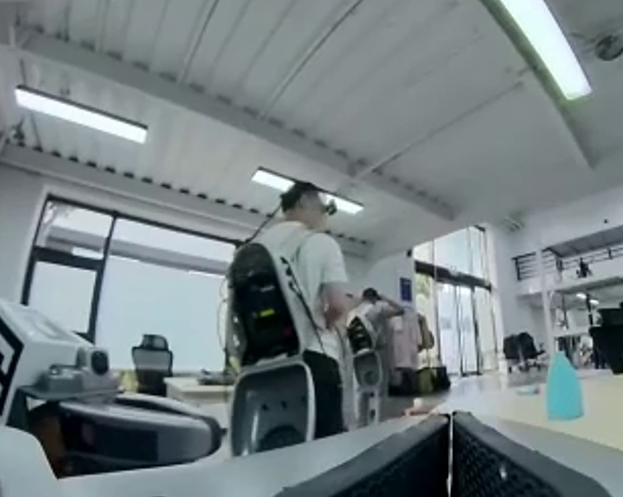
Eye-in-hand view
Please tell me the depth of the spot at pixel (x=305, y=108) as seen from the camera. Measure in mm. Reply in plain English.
From where the picture was taken, the spot at pixel (x=305, y=108) is about 2590 millimetres away.
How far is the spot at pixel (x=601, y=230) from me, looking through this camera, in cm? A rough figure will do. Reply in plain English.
In camera coordinates, the spot at pixel (x=601, y=230) has a depth of 174 centimetres.
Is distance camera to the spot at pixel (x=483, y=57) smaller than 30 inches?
no
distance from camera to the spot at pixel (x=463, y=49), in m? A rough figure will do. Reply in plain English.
Measured from the camera, the spot at pixel (x=463, y=49) is 1.72 metres away.
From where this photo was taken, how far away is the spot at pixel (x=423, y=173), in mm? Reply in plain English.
The spot at pixel (x=423, y=173) sits 3234 millimetres from the camera.
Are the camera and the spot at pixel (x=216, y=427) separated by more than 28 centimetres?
no
